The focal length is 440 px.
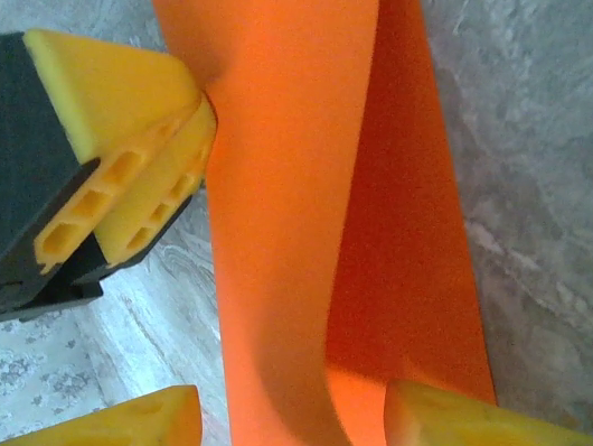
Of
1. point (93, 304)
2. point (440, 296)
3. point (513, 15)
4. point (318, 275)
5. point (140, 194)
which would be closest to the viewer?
point (513, 15)

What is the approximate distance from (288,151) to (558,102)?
6.3 centimetres

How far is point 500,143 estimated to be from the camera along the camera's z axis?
74 millimetres

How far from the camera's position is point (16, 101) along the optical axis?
0.323 feet

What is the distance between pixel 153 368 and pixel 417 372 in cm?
26.8

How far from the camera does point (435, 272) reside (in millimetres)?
90

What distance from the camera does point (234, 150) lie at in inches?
5.35

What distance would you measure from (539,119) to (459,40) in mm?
19

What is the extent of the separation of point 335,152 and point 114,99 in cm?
5.4

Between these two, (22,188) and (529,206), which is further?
(22,188)

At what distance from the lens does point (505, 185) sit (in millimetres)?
75

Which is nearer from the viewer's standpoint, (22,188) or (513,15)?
(513,15)

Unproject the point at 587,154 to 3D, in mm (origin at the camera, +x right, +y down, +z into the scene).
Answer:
(43, -10, 64)

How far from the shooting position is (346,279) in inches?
4.26

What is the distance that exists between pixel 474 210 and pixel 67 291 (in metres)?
0.134

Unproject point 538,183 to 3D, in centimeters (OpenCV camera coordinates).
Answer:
(3.9, -0.6, 7.1)

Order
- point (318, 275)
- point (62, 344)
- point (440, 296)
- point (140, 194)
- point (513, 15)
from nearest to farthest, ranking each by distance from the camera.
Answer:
1. point (513, 15)
2. point (440, 296)
3. point (318, 275)
4. point (140, 194)
5. point (62, 344)

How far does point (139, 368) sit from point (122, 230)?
257 millimetres

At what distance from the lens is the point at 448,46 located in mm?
76

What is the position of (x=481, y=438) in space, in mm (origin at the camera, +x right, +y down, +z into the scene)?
(30, 35, 71)

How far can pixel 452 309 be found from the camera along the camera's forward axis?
3.52 inches

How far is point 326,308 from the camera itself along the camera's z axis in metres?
0.117
